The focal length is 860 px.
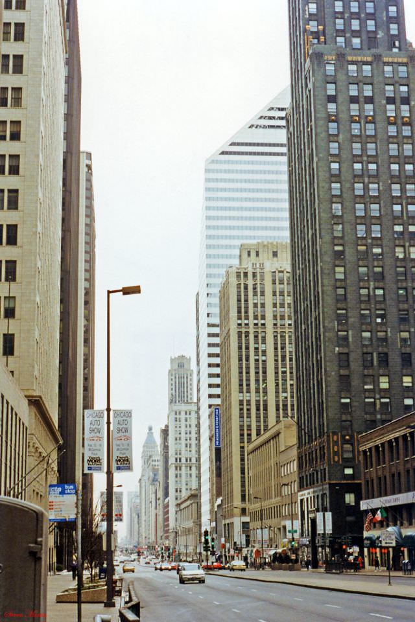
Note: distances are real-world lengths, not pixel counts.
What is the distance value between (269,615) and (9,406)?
3812 cm

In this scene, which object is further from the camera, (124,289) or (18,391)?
(18,391)

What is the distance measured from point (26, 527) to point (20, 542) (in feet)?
0.56

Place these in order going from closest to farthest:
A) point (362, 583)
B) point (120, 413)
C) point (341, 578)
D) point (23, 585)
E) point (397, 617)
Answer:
point (23, 585) → point (397, 617) → point (120, 413) → point (362, 583) → point (341, 578)

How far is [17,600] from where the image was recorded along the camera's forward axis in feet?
25.9

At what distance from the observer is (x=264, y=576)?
72188 mm

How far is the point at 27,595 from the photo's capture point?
26.3ft

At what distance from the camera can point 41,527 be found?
839cm

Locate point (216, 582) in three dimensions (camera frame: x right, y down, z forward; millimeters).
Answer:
(674, 20889, 66562)

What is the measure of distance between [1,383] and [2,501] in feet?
169

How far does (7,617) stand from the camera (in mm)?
7738

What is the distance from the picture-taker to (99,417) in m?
33.6

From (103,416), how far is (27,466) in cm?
4681

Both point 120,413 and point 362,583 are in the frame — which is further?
point 362,583

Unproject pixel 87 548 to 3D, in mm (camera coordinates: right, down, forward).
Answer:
(-10558, 20973, 76312)

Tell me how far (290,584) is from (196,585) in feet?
29.7

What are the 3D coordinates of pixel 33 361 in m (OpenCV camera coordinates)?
(-15.65, 4.52, 77.75)

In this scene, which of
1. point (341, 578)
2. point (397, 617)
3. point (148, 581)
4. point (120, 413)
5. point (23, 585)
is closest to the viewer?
point (23, 585)

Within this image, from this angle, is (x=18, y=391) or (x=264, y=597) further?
(x=18, y=391)

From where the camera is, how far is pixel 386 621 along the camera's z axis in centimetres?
2481

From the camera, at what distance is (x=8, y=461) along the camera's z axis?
6462 centimetres

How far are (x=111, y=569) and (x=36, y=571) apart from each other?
88.9 feet

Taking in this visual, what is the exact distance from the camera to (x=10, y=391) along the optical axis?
207ft
